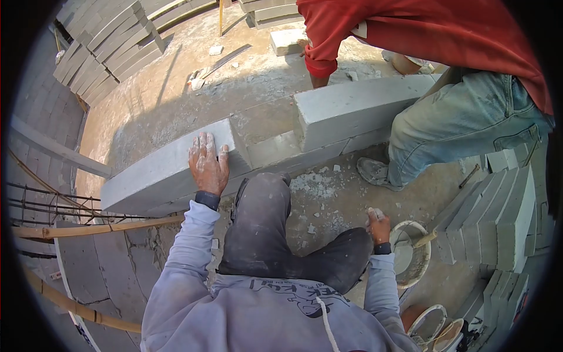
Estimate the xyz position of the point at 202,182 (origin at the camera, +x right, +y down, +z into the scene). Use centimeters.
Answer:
(-18.6, 1.6, 38.3)

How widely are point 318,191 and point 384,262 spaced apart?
46.8 centimetres

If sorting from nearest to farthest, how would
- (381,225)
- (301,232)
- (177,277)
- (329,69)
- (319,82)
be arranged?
(177,277) → (381,225) → (329,69) → (319,82) → (301,232)

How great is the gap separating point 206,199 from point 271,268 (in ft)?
0.747

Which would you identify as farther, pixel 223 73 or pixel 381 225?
pixel 223 73

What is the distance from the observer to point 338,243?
0.530 m

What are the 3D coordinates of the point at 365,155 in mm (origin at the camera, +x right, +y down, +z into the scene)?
(408, -100, 835)

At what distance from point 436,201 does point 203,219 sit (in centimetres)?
108.0

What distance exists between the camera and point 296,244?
2.449 feet

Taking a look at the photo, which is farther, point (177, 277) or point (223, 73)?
point (223, 73)

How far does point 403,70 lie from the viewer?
0.826 metres

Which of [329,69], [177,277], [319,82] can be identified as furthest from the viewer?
[319,82]

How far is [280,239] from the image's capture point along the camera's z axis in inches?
16.43

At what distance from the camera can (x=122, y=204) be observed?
1.574 ft

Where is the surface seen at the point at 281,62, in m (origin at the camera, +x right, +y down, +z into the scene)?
(-0.013, -0.677, 0.933)

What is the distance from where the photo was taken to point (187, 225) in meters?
0.340

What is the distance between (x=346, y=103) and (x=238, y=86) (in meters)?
0.707

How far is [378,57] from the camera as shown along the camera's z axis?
36.17 inches

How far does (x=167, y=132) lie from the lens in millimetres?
867

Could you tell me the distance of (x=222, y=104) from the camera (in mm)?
891

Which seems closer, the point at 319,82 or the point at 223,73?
the point at 319,82

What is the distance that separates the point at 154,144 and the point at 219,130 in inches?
29.04

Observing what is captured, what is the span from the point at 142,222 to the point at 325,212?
734 millimetres
